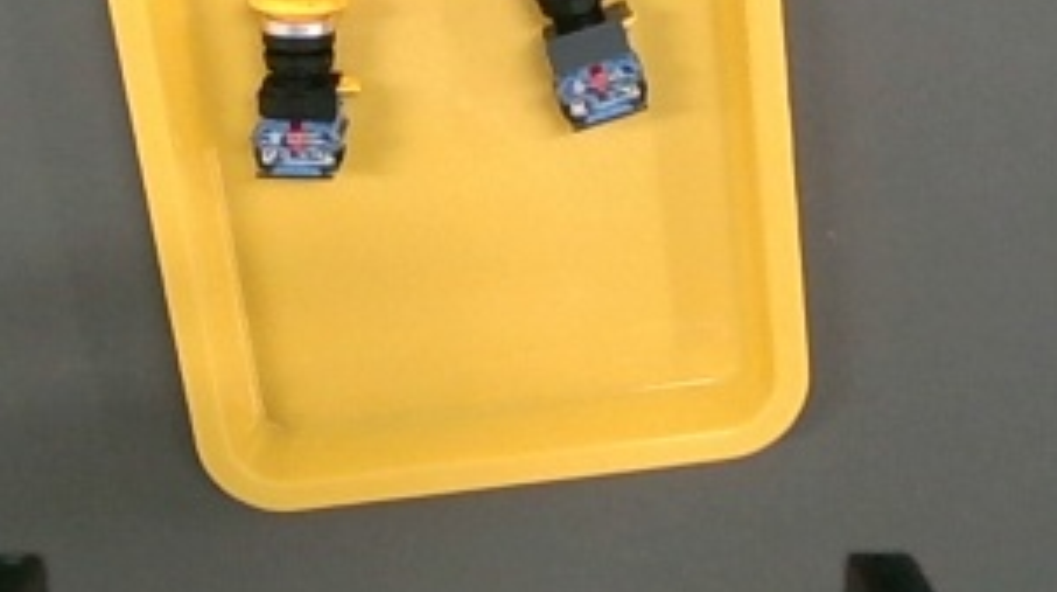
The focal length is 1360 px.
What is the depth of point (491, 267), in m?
0.599
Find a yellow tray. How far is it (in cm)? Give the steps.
Pixel: (519, 296)
Edges: (135, 125), (781, 48)
Apparent size = sqrt((781 - 135)^2 + (125 - 48)^2) = 651 px
Real size: about 26.6 cm
Depth = focal length * real size / apparent size = 1360 * 26.6 / 651 = 55.6 cm
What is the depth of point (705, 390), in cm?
61.0
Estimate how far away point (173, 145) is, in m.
0.557
